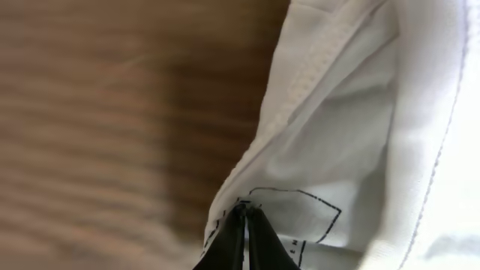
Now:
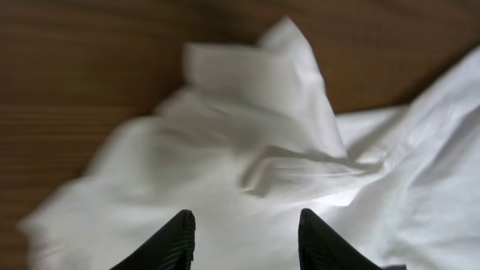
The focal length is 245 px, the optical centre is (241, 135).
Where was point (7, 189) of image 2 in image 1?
[60, 59]
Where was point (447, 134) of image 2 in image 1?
out of view
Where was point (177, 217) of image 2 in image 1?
on the gripper
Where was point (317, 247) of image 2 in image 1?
on the gripper
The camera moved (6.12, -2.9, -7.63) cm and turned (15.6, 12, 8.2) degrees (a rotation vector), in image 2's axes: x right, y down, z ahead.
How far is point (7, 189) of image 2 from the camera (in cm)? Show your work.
In image 1: (60, 59)
Lens distortion: small
Without the rotation = (60, 59) rotated by (-15.6, -12, -8.2) degrees = (-32, 154)
Disparity in x = -32 - 7 = -39 px
Pixels from centre = -32 - 241 = -273 px
Depth = (focal length · move right - pixels from centre · move ahead) / disparity = (245 · 6.12 - (-273) · (-7.63)) / (-39) = (1499.4 - 2082.99) / (-39) = -583.59 / (-39) = 15.0 cm
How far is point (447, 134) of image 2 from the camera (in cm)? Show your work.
In image 1: out of view, so can't triangulate
Depth ≈ 20.4 cm
